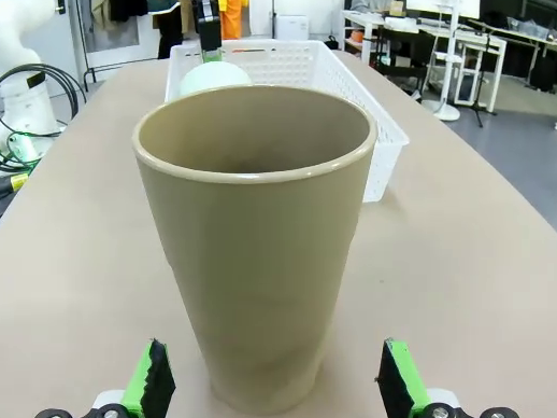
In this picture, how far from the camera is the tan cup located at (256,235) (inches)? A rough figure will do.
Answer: 4 in
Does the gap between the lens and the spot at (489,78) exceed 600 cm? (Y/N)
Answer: N
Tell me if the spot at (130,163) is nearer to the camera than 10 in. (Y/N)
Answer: N
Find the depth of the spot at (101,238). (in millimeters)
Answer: 332 mm
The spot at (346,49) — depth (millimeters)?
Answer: 3272 mm
